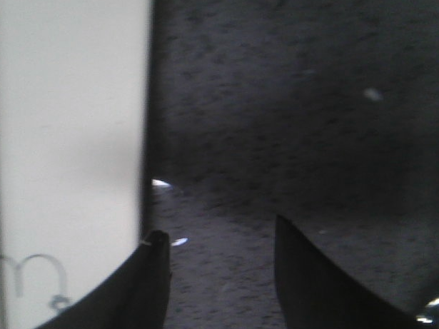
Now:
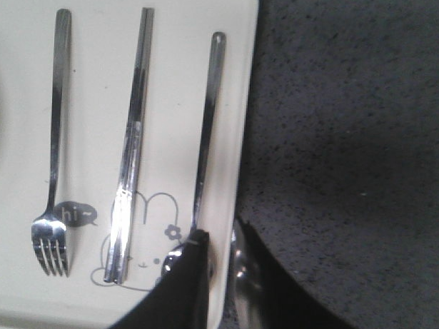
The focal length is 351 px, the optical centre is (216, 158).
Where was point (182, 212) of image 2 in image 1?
[76, 276]
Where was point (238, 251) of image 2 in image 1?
on the gripper
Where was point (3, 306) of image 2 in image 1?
out of view
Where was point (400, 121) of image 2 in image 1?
[376, 129]
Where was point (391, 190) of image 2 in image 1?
[363, 225]
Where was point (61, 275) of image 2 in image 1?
out of view
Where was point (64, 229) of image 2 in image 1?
out of view
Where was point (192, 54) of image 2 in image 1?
[51, 46]
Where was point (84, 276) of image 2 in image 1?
out of view
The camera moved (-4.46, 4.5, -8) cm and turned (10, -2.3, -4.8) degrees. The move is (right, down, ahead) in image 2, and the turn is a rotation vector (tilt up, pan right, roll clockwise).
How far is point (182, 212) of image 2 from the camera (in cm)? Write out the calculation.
In image 1: (76, 276)
Lens distortion: small
Without the rotation = (76, 276) rotated by (-10, 2.3, 4.8) degrees = (70, 334)
Disparity in y = 334 - 212 = 122 px
Pixels from centre = 334 - 158 = 176 px
Depth = (focal length · move down - pixels from centre · move ahead) / disparity = (351 · 4.5 - 176 · (-8)) / 122 = (1579.5 - (-1408)) / 122 = 2987.5 / 122 = 24.5 cm
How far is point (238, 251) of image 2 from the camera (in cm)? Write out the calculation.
In image 1: it moves with the camera, so can't triangulate
Estimated depth ≈ 10.2 cm
